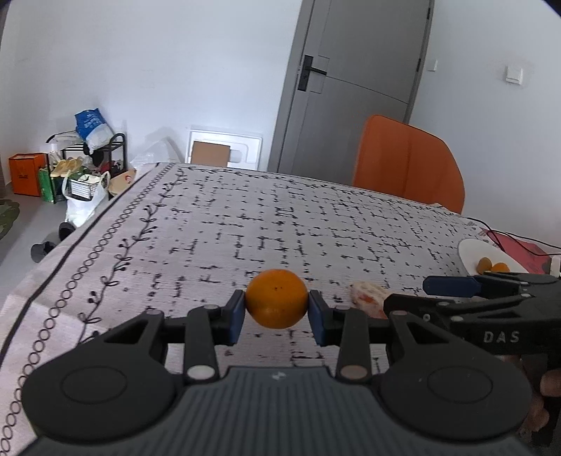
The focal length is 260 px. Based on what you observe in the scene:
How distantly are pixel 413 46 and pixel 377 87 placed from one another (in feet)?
1.454

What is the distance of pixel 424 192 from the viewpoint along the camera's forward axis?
2.548 ft

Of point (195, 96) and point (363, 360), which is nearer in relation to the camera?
point (363, 360)

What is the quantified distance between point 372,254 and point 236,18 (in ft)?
5.263

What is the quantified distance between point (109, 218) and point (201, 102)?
1445 mm

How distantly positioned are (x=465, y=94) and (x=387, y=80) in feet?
1.869

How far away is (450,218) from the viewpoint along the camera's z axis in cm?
47.5

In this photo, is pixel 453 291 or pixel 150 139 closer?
pixel 453 291

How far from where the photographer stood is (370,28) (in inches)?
46.73

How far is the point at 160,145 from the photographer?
138.0 cm

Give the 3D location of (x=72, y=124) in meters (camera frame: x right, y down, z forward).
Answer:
(-1.510, -0.806, 1.339)

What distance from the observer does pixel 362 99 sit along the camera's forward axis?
1.451 meters

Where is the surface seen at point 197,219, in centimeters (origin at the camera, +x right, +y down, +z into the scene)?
(-9.3, -1.7, 29.2)

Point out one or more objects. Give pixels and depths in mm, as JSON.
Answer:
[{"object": "orange chair", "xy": [407, 161], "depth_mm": 751}, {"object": "rack", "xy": [119, 143], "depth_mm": 1412}]

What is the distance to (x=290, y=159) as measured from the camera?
1.650 meters

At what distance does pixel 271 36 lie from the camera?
48.22 inches

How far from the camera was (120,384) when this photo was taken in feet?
0.156

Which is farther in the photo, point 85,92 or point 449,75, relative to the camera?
point 85,92
